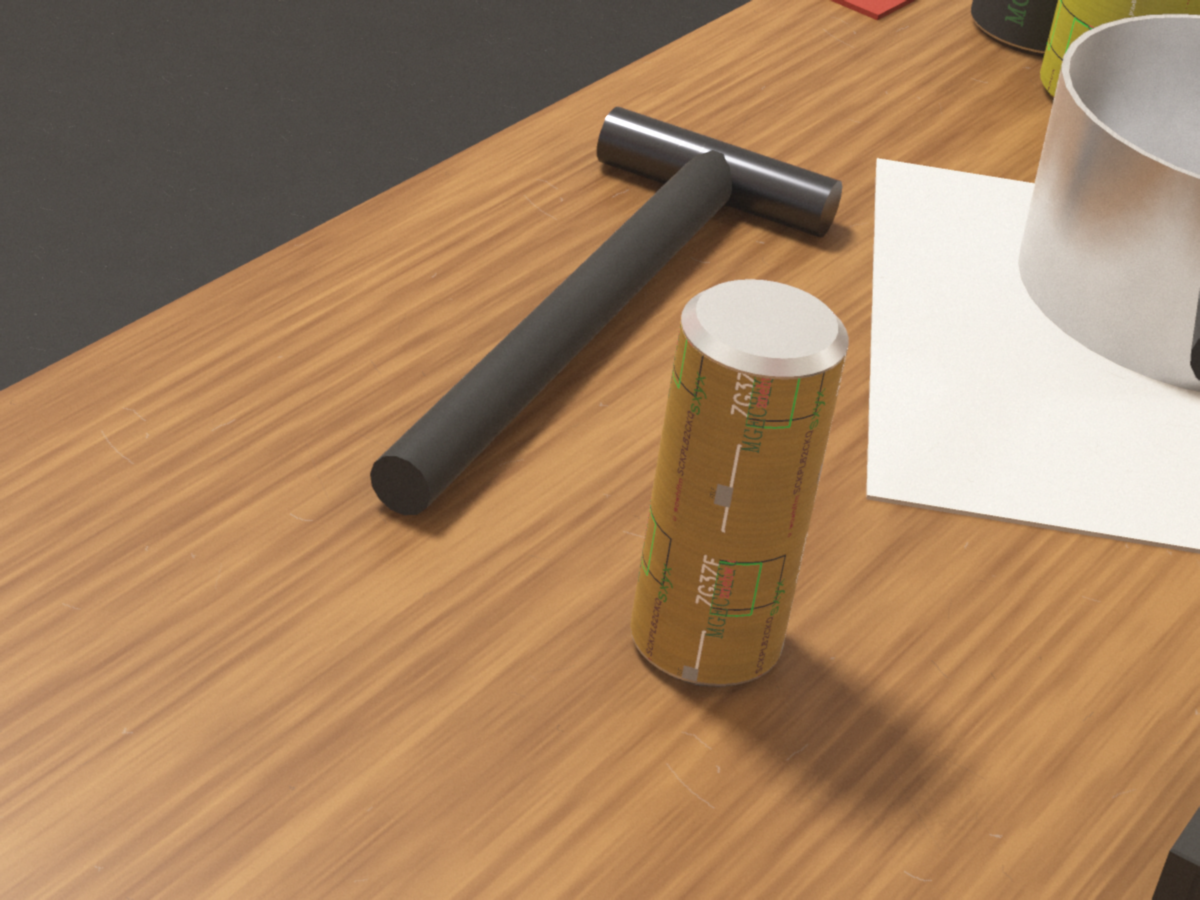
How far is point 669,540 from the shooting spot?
75.8 centimetres

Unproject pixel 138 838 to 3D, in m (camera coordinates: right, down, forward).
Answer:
(-0.139, 0.117, 0.701)

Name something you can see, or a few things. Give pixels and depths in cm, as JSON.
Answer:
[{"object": "can", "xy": [736, 479], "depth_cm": 73.3}]

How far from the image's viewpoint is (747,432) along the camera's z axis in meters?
0.722

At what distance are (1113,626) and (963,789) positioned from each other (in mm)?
114

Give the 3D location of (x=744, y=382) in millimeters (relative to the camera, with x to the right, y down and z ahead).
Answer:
(44, -21, 712)

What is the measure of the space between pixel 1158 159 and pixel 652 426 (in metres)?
0.230

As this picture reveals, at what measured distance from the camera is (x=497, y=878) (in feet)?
2.314

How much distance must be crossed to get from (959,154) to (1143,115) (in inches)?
3.68

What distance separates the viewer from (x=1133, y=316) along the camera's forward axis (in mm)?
967

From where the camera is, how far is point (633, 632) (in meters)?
0.796

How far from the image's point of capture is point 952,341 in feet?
3.221

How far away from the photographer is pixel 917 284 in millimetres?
1016

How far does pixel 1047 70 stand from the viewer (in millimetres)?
1179

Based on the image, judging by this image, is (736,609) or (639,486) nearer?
(736,609)

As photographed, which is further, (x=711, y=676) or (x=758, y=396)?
(x=711, y=676)

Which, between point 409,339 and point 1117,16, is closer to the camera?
point 409,339

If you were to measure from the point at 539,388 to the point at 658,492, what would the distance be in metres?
0.151
